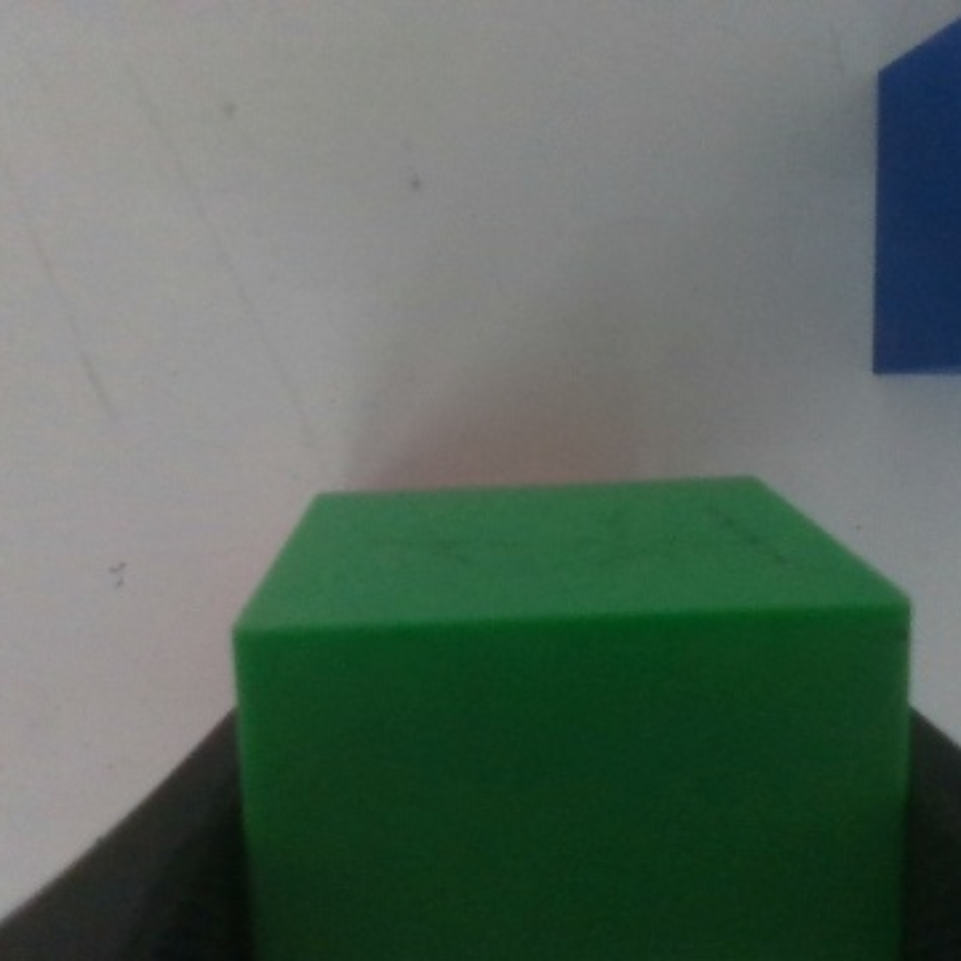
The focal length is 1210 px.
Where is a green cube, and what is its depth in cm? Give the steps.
Position in the image: (572, 676)
Endpoints: (241, 719), (906, 719)
Size in the image = 906 - 241 = 665 px
Real size ~ 5.4 cm
Distance from the camera = focal length * real size / size in the image = 1210 * 5.4 / 665 = 9.8 cm
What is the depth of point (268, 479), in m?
0.186
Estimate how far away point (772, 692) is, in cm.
9.8
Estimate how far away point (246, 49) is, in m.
0.183
